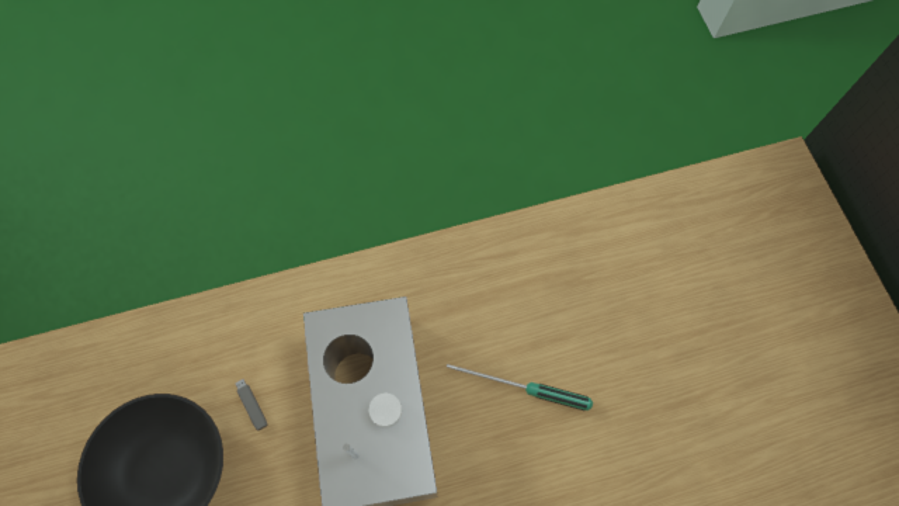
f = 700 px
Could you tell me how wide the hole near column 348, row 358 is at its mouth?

About 40 mm.

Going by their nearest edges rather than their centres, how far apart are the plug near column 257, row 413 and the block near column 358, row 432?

About 48 mm.

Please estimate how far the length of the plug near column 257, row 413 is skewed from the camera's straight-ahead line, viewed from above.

About 32°.

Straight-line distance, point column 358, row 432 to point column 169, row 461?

About 176 mm.

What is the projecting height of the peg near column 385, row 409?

About 11 mm.

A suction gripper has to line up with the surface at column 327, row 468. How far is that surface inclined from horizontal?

About 0°.

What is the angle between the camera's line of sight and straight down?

About 22°.

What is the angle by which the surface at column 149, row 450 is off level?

About 0°.

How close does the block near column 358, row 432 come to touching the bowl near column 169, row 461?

About 79 mm.

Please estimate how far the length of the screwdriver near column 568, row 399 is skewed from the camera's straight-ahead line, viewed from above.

About 76°.

